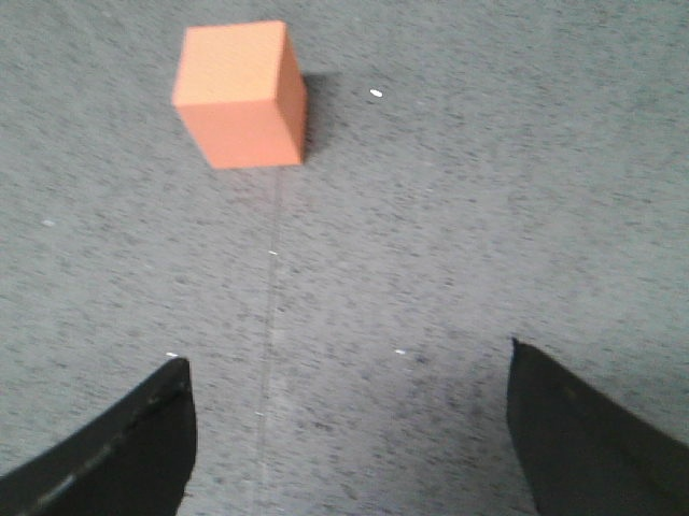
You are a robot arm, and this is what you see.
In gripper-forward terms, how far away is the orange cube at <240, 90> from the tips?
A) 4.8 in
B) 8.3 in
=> B) 8.3 in
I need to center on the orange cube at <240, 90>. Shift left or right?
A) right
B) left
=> B) left
